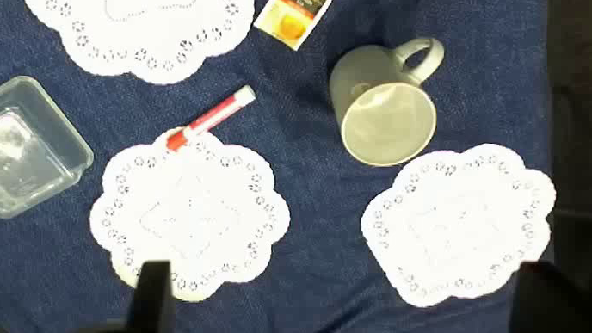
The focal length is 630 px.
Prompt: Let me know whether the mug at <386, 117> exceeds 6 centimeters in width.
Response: yep

